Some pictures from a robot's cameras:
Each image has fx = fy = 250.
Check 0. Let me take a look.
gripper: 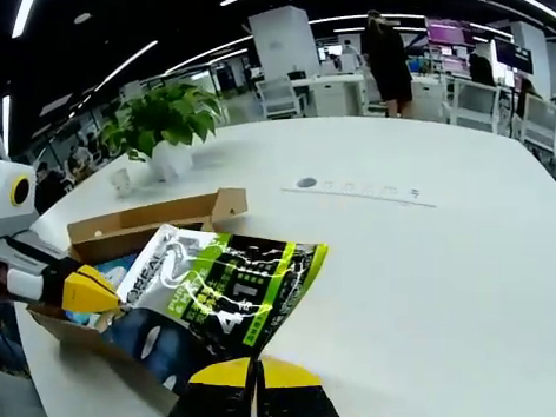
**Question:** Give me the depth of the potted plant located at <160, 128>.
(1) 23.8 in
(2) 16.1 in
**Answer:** 1

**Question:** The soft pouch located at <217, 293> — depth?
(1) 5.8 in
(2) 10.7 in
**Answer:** 1

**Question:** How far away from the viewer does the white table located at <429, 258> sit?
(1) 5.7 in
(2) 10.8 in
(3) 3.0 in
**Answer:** 2

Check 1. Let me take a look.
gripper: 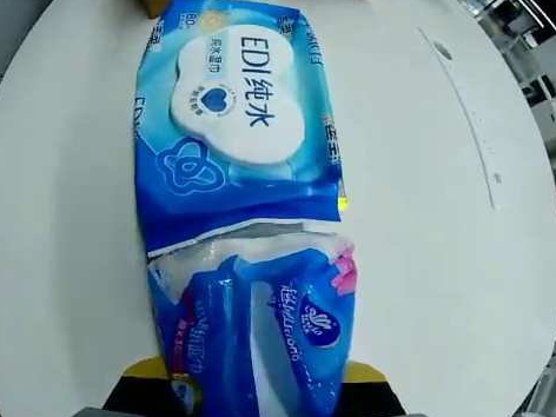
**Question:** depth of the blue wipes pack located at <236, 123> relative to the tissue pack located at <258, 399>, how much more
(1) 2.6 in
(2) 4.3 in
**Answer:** 1

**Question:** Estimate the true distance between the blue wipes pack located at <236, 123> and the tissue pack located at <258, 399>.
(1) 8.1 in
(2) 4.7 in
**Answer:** 2

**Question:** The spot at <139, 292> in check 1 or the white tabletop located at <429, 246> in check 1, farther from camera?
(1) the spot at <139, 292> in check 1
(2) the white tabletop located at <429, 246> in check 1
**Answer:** 2

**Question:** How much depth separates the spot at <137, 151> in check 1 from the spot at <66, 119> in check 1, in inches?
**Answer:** 0.9 in

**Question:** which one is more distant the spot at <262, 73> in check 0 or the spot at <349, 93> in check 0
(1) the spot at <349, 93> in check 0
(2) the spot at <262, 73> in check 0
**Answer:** 2

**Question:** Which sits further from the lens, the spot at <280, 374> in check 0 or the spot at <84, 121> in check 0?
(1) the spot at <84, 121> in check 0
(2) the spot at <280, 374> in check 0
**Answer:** 1

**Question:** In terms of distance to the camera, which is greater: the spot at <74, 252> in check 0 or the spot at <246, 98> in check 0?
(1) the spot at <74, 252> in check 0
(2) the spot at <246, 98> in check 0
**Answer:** 2

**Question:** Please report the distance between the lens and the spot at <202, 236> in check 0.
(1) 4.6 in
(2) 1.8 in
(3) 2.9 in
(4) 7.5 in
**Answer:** 4

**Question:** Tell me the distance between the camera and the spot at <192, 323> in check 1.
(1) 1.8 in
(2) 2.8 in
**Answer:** 2

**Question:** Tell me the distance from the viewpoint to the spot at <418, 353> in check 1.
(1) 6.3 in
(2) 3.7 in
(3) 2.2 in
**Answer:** 1

